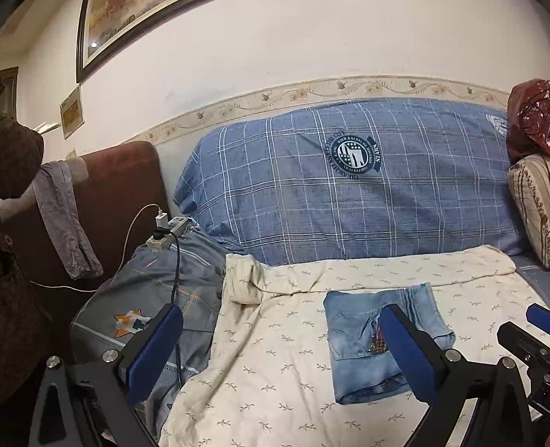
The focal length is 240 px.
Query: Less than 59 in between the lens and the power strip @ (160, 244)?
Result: yes
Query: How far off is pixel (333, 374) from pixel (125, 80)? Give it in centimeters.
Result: ~149.8 cm
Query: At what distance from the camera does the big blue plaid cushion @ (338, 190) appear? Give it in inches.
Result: ~24.6 in
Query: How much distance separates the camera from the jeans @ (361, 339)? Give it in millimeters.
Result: ~348 mm
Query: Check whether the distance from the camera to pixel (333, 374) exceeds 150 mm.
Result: yes
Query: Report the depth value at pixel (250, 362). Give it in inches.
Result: ~15.3 in
